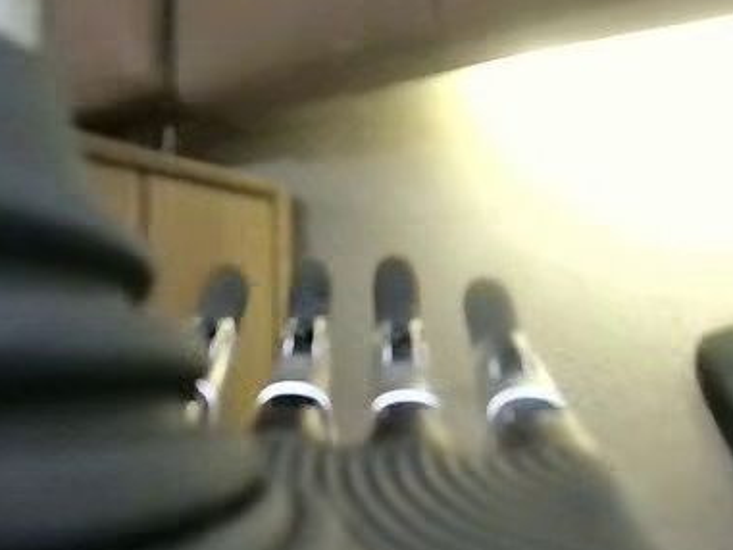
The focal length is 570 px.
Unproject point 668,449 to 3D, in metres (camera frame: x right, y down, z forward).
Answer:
(0.178, 0.103, 0.361)

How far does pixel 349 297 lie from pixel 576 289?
0.521 ft

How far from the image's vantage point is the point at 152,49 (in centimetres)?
35.7

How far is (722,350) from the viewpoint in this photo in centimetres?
34.8

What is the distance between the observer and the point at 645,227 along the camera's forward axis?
1.185ft

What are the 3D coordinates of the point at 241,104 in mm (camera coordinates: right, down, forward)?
(-84, -114, 373)

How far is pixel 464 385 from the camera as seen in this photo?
0.411 m

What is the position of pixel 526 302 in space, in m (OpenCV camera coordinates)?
(0.104, 0.018, 0.389)

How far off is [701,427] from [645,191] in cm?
14.2

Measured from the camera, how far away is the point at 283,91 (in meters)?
0.359

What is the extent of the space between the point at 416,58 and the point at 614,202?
0.502 feet

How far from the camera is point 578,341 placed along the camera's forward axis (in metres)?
0.377

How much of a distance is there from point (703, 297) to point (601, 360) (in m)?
0.067

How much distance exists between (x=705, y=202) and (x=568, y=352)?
11.7 cm

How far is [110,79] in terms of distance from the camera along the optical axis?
1.193 feet

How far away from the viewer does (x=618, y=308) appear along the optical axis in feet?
1.206

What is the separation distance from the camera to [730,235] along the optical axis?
34.6 cm
